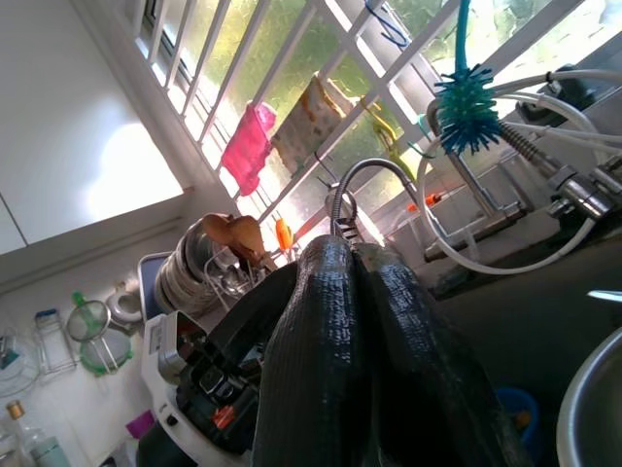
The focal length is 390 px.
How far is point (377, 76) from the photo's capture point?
67.4cm

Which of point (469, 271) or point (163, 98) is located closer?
point (469, 271)

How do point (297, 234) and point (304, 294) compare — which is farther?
point (297, 234)

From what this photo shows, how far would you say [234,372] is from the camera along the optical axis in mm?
189

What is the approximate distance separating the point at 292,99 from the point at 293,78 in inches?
1.87

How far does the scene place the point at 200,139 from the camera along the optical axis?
1.162 metres

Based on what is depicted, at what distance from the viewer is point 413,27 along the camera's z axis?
0.635 meters

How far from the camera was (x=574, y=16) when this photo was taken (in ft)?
1.602

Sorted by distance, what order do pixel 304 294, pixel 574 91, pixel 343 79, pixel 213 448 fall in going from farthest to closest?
pixel 343 79 → pixel 574 91 → pixel 213 448 → pixel 304 294

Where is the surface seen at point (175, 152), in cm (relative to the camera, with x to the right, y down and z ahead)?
(-45.5, -25.1, 129.2)

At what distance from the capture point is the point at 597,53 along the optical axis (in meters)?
0.497

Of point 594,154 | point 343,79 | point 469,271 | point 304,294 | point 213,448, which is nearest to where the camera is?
point 304,294

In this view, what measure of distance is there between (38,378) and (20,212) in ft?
1.645

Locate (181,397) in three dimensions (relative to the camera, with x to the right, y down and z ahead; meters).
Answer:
(-0.063, 0.083, 0.186)

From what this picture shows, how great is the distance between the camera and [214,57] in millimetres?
1038

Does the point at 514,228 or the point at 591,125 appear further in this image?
the point at 514,228

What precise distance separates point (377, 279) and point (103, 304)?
1.379 metres

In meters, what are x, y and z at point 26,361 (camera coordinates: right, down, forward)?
(-0.842, 0.399, 1.130)

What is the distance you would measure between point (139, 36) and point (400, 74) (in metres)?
0.972

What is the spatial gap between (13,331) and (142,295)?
38.0 cm

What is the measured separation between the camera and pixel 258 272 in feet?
3.034

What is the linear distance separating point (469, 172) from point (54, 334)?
50.02 inches

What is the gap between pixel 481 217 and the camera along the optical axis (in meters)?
0.568
